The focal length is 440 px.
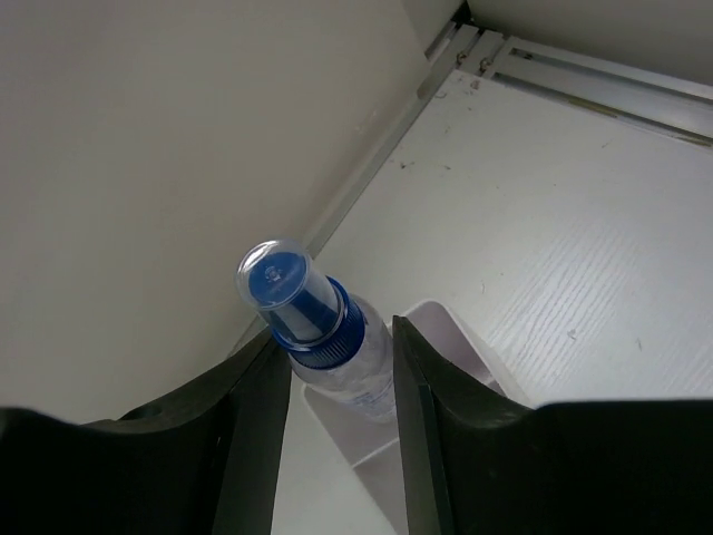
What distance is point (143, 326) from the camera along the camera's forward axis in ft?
1.229

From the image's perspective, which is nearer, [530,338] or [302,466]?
[530,338]

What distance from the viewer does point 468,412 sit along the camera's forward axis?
7.1 centimetres

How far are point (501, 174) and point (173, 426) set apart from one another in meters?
0.367

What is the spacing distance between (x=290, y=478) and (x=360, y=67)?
1.212 ft

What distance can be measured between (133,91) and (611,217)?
345 millimetres

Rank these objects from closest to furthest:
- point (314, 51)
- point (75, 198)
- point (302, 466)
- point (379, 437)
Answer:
point (379, 437) → point (75, 198) → point (314, 51) → point (302, 466)

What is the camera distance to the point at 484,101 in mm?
411

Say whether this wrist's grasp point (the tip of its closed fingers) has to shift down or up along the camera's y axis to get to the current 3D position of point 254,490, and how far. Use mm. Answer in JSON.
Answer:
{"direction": "down", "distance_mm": 26}

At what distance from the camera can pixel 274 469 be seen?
10.9 centimetres

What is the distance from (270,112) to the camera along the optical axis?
1.160 ft

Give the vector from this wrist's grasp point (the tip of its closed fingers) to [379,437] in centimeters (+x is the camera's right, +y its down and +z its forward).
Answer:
(1.7, 7.4, 9.7)

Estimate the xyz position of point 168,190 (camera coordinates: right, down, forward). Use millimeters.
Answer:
(-141, -60, 327)

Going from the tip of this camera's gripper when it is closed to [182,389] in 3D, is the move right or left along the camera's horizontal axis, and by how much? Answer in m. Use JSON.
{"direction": "left", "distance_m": 0.030}

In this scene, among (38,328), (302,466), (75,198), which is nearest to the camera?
(75,198)

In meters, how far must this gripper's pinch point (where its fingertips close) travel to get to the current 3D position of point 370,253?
0.270

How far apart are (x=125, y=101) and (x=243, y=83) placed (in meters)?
0.085

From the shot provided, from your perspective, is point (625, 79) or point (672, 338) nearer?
point (672, 338)

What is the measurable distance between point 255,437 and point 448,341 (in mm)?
165

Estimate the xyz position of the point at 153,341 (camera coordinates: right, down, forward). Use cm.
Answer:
(-18.4, 6.3, 39.2)

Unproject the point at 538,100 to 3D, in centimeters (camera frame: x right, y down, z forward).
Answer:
(15.9, -15.0, 38.6)

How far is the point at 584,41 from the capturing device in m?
0.393

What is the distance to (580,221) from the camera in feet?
1.109

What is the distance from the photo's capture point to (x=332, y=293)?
11.6 centimetres

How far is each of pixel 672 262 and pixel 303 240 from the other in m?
0.317

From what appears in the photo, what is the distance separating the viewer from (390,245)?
40.9 cm

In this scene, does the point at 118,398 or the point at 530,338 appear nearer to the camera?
the point at 530,338
